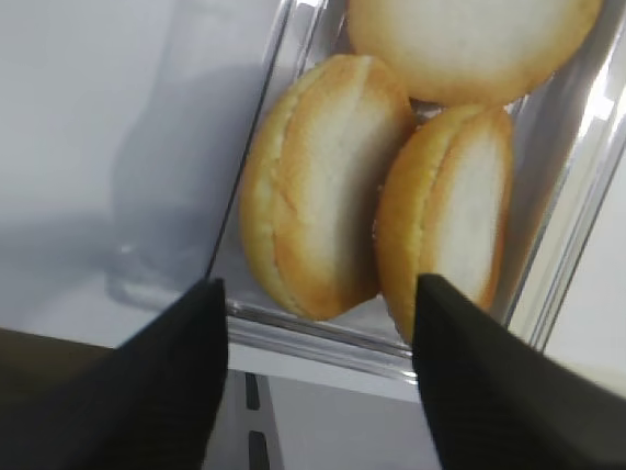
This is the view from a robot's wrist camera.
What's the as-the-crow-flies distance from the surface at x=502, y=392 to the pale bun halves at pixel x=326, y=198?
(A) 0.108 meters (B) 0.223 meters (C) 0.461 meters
A
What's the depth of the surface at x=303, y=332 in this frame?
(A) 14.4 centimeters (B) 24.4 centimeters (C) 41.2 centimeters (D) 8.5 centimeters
B
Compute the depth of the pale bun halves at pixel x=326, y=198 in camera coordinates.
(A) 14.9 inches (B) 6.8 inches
B
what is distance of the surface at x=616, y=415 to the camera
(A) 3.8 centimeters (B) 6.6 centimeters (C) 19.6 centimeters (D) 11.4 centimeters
B
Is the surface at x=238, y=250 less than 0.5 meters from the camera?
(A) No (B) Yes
B
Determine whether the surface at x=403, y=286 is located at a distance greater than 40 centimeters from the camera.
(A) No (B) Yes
A
